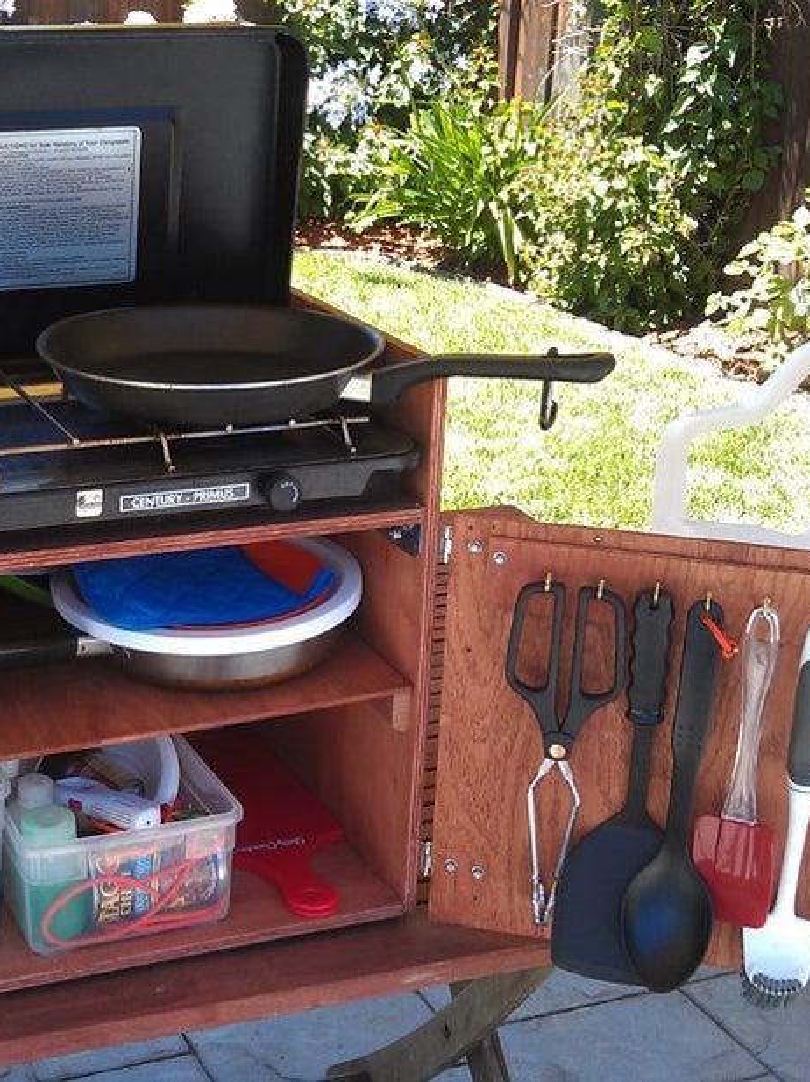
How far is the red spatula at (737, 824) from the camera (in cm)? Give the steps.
Edge pixels: (756, 606), (748, 927)
Actual size ≈ 33.7 cm
Size in pixels = √((756 − 748)² + (927 − 606)²) = 321 px
Focal length ≈ 1760 px
Distance = focal length × actual size ÷ size in pixels = 1760 × 33.7 ÷ 321 = 184.8 cm
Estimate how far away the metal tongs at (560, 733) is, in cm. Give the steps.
Edge pixels: (547, 574), (547, 925)
Actual size ≈ 37.1 cm
Size in pixels = 925 − 574 = 351 px
Distance = focal length × actual size ÷ size in pixels = 1760 × 37.1 ÷ 351 = 186.0 cm
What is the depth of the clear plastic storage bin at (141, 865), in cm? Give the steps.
Edge pixels: (3, 845), (235, 845)
Actual size ≈ 25.5 cm
Size in pixels = 235 − 3 = 232 px
Distance = focal length × actual size ÷ size in pixels = 1760 × 25.5 ÷ 232 = 193.4 cm
